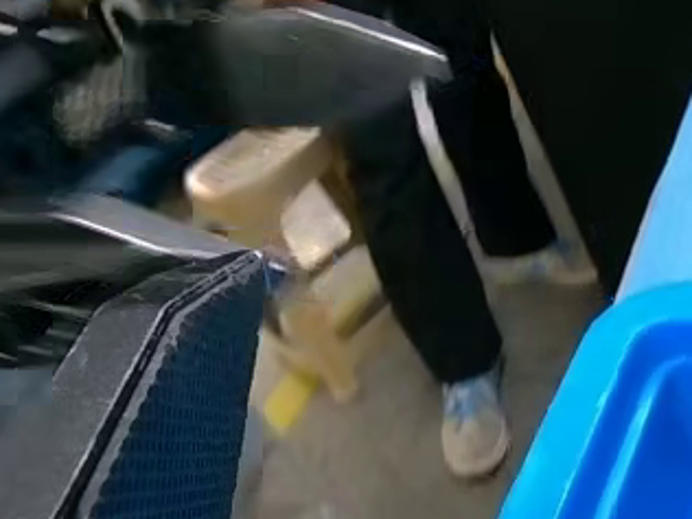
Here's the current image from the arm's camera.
Estimate the real-world distance between the spot at pixel [581, 399] and the spot at pixel [84, 373]. Roughly is fine. Answer: 13 cm
The spot at pixel [647, 331] vs the spot at pixel [213, 428], which is nearer the lens? Answer: the spot at pixel [213, 428]
Is the spot at pixel [226, 401] further back in the scene than the spot at pixel [270, 119]? (yes/no) Answer: no
